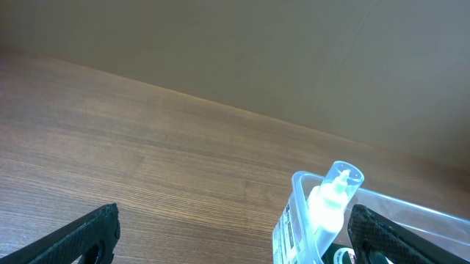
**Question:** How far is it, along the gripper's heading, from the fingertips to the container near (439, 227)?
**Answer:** 159 mm.

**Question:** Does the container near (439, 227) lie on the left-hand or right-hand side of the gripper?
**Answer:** My answer: right.

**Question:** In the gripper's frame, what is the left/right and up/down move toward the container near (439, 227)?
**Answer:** The gripper should go 274 mm right and 182 mm down.

